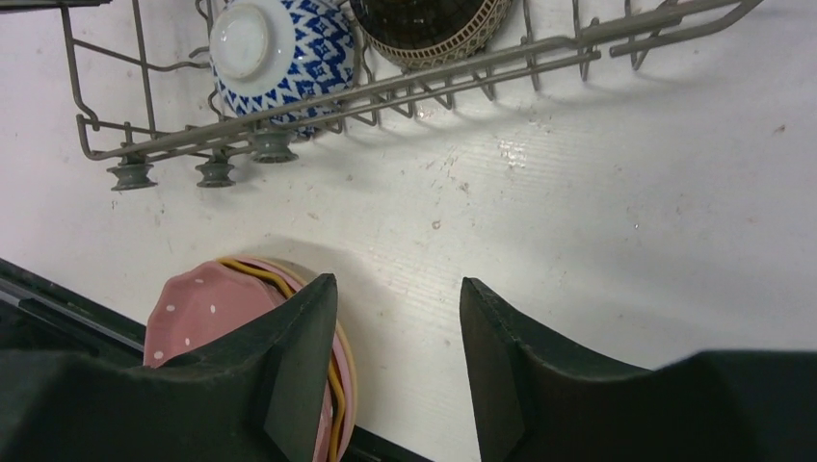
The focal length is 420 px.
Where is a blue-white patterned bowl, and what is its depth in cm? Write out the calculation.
Pixel: (281, 40)
Endpoints: (212, 63), (350, 31)
Apparent size = √((350 − 212)² + (63 − 31)²) = 142 px
Actual size ≈ 10.0 cm
Distance from the camera = focal length × actual size / apparent size = 420 × 10.0 / 142 = 29.6 cm
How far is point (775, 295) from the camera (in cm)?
24.1
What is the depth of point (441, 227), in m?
0.31
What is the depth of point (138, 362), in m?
0.42
